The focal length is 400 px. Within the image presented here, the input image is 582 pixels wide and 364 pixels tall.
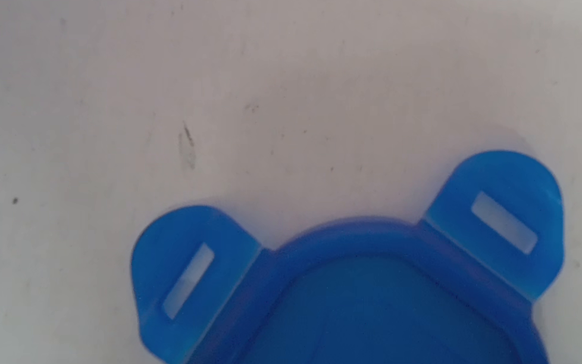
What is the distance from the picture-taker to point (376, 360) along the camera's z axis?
8.4 cm

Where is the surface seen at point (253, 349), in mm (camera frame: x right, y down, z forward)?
(-7, 33, 90)

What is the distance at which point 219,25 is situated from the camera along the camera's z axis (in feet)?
0.33

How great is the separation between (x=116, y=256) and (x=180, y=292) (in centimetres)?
2.0

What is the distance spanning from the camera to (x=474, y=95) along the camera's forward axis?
0.308 ft

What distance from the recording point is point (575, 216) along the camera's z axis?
0.302 feet

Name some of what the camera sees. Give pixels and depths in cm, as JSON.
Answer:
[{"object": "loose blue lid", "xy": [362, 329], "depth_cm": 8.6}]

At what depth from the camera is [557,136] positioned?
92 mm

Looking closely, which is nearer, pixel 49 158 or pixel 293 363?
pixel 293 363

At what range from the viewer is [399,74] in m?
0.10

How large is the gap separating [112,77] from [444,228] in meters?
0.09

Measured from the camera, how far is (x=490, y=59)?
0.09m

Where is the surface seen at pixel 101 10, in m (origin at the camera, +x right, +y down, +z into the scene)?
(-0.045, -0.040, 0.104)

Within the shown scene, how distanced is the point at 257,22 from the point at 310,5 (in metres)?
0.01

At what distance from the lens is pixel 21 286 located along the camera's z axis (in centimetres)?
11.0

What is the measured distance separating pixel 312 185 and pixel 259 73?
2.9 cm
